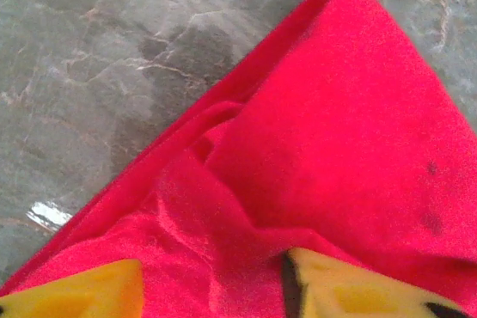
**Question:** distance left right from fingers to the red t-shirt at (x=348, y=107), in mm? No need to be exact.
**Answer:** right 41 mm

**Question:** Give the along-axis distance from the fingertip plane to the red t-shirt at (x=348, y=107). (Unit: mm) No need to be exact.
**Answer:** about 27 mm

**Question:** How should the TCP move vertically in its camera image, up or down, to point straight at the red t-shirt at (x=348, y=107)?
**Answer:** up

